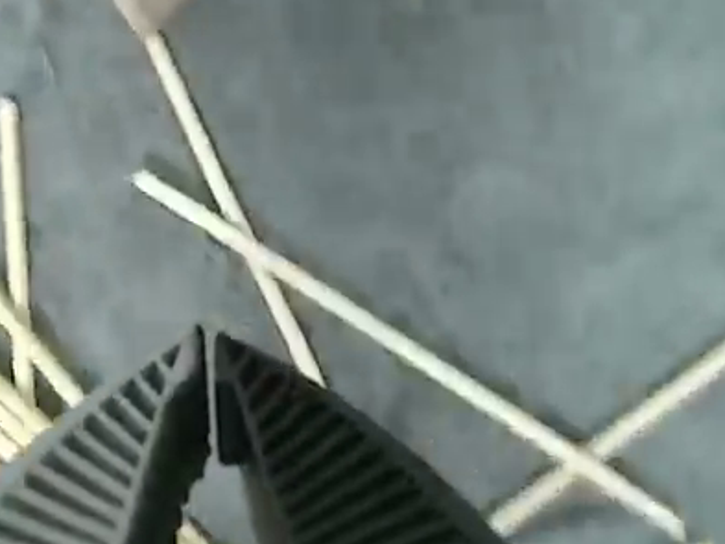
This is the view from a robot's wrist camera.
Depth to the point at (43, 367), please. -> That's 23.7 cm.
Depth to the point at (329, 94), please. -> That's 24.2 cm.
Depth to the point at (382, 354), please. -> That's 24.7 cm.
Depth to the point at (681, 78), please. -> That's 24.6 cm.
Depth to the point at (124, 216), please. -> That's 24.0 cm.
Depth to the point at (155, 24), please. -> That's 23.2 cm.
